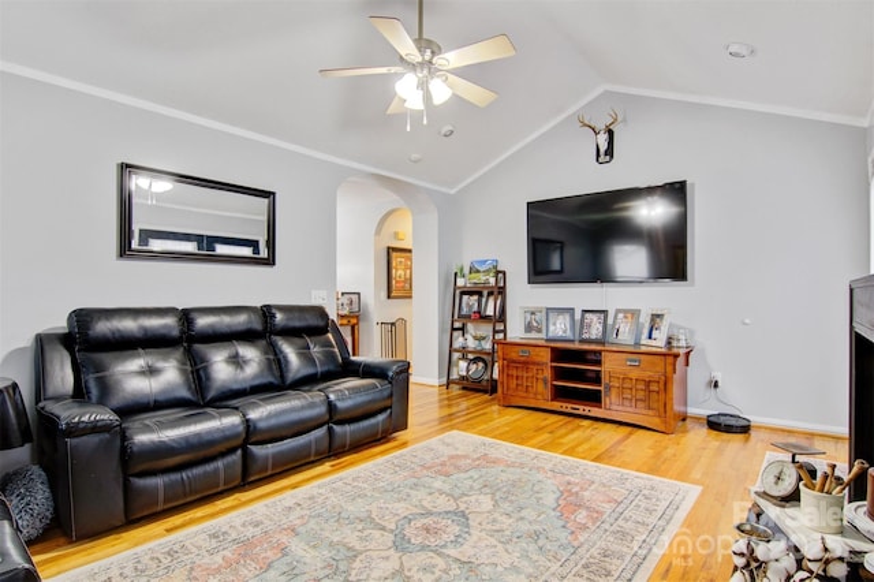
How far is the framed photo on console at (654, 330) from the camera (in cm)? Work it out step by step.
Edge pixels: (660, 309), (652, 346)
Physical span ≈ 34.4 cm
Span in the image = √((660 − 652)² + (346 − 309)²) = 38 px
Focal length ≈ 470 px
Depth = focal length × physical span ÷ span in the image = 470 × 34.4 ÷ 38 = 425.5 cm
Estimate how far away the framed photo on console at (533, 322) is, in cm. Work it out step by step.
Edge pixels: (533, 306), (533, 338)
Physical span ≈ 33.7 cm
Span in the image = 338 − 306 = 32 px
Depth = focal length × physical span ÷ span in the image = 470 × 33.7 ÷ 32 = 495.0 cm
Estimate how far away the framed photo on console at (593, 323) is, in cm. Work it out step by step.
Edge pixels: (593, 309), (593, 342)
Physical span ≈ 32.7 cm
Span in the image = 342 − 309 = 33 px
Depth = focal length × physical span ÷ span in the image = 470 × 32.7 ÷ 33 = 465.7 cm
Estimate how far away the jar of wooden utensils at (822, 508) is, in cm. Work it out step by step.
Edge pixels: (800, 482), (841, 533)
Physical span ≈ 18.6 cm
Span in the image = √((841 − 800)² + (533 − 482)²) = 65 px
Depth = focal length × physical span ÷ span in the image = 470 × 18.6 ÷ 65 = 134.5 cm
